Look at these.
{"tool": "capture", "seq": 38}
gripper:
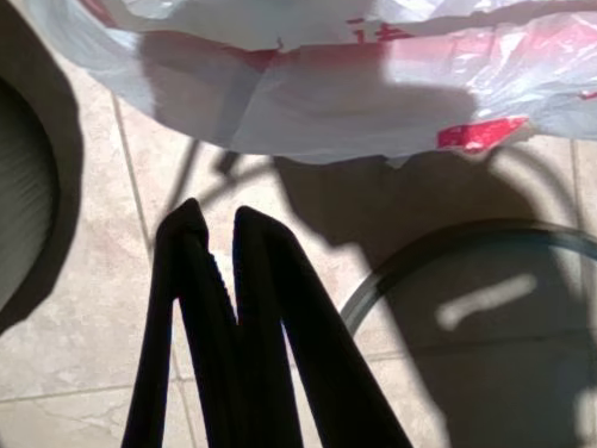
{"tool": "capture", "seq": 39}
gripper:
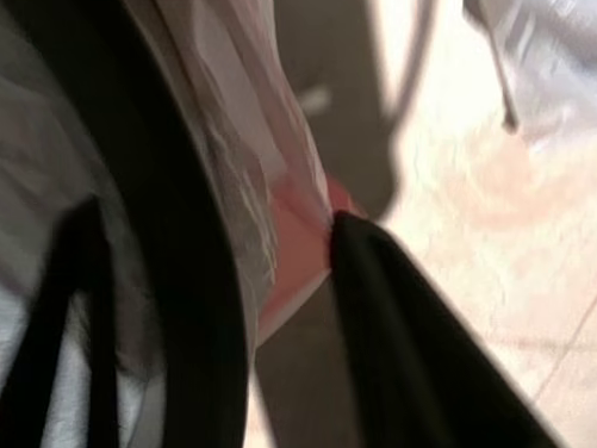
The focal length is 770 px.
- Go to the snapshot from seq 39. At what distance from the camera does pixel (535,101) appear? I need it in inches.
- 17.2 in.
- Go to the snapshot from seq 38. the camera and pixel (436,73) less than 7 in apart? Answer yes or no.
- No.
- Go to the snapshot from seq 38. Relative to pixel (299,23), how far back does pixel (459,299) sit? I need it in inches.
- 10.6 in.
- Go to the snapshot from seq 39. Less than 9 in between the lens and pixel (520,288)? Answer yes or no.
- No.
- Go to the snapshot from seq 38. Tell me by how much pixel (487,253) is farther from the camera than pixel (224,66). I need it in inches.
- 10.9 in.
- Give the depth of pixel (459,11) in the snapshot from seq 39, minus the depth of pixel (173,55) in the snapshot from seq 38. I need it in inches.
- 3.2 in.
